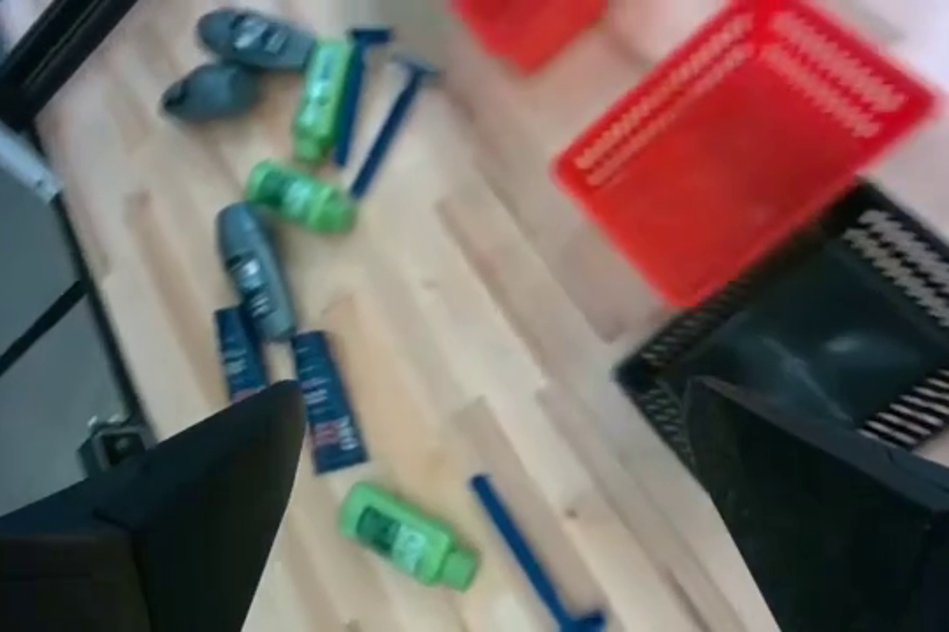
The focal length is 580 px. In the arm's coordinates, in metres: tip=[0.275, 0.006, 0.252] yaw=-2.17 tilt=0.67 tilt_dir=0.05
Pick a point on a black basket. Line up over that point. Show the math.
Black basket: at (865, 330)
Spot straight below the gripper: (651, 408)
Gap right in the image ≈ 0.105 m
Gap up in the image ≈ 0.041 m
Image right, in the arm's axes = (cos(yaw), sin(yaw)) = (cos(-2.17), sin(-2.17)) = (-0.564, -0.826)
Image up, in the arm's axes = (-sin(yaw), cos(yaw)) = (0.826, -0.564)
Move = gap right × image right + gap up × image up = 0.105 × (-0.564, -0.826) + 0.041 × (0.826, -0.564) = (-0.025, -0.110) m
Target = tip + move = (0.275, 0.006) + (-0.025, -0.110) = (0.250, -0.104) m
Distance to move = √((-0.025)² + (-0.110)²) = 0.113 m
Lined up already (within 0.02 m)? 0.113 ≥ 0.02, so no
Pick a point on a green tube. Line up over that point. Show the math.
Green tube: at (383, 524)
Spot straight below the gripper: (651, 408)
Gap right in the image ≈ -0.174 m
Gap up in the image ≈ -0.075 m
Image right, in the arm's axes = (cos(yaw), sin(yaw)) = (cos(-2.17), sin(-2.17)) = (-0.564, -0.826)
Image up, in the arm's axes = (-sin(yaw), cos(yaw)) = (0.826, -0.564)
Move = gap right × image right + gap up × image up = -0.174 × (-0.564, -0.826) + (-0.075) × (0.826, -0.564) = (0.036, 0.186) m
Target = tip + move = (0.275, 0.006) + (0.036, 0.186) = (0.311, 0.192) m
Distance to move = √(0.036² + 0.186²) = 0.189 m
Lined up already (within 0.02 m)? 0.189 ≥ 0.02, so no
